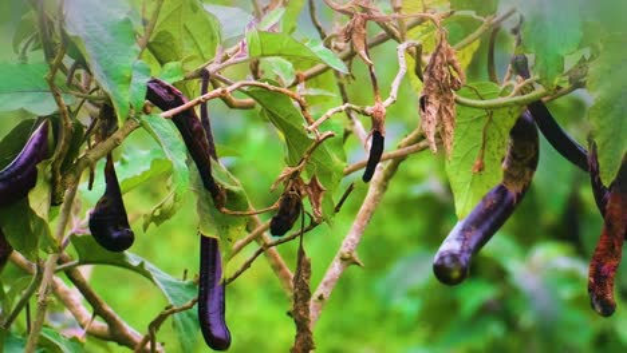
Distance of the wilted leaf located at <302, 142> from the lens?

2.0 metres

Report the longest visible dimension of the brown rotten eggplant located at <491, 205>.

0.2 metres

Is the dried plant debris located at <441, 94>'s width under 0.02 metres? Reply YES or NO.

NO

